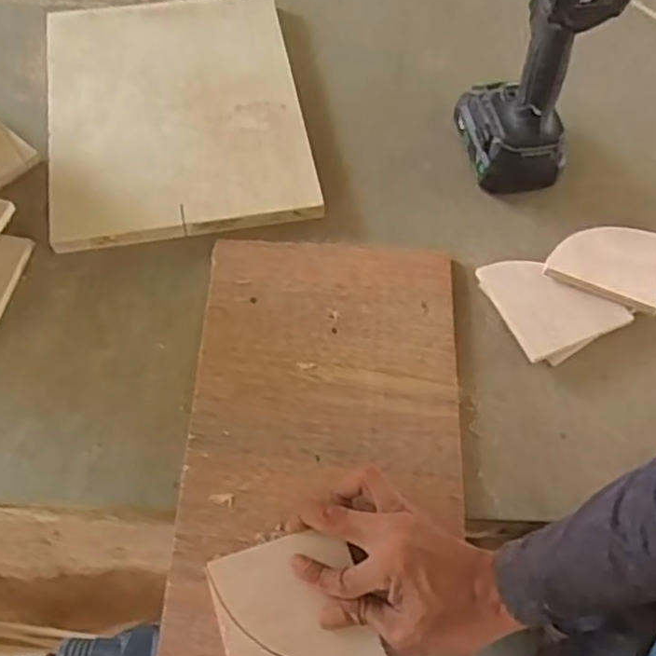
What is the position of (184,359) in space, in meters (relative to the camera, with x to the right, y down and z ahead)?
(-0.121, 0.026, 0.569)

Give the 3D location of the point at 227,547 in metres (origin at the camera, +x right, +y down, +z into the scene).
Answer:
(-0.072, 0.158, 0.483)

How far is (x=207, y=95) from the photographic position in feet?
2.263

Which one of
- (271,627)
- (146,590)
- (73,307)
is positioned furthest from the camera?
(146,590)

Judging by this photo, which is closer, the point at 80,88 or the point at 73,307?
the point at 73,307

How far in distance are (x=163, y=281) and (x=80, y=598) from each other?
2.491 ft

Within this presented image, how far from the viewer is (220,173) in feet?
2.116

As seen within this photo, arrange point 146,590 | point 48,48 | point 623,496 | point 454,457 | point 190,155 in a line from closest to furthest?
point 623,496, point 454,457, point 190,155, point 48,48, point 146,590

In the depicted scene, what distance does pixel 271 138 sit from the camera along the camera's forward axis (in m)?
0.669

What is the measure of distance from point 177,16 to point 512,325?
0.496 metres

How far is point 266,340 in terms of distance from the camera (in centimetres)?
56.7

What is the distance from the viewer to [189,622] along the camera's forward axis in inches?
18.02

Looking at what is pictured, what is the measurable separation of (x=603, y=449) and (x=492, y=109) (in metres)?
0.322

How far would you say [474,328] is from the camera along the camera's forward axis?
1.936 feet

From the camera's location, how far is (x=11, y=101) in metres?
0.700

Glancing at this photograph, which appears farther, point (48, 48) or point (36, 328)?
point (48, 48)

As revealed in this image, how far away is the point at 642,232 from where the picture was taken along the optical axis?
2.084 feet

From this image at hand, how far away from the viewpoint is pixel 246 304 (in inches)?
22.99

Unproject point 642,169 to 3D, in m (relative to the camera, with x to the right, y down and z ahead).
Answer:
(0.321, -0.162, 0.696)

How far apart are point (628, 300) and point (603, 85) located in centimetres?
29.5

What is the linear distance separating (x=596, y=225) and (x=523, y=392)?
0.189 meters

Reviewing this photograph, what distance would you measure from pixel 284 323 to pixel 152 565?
69.9 cm

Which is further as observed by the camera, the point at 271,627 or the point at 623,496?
the point at 271,627
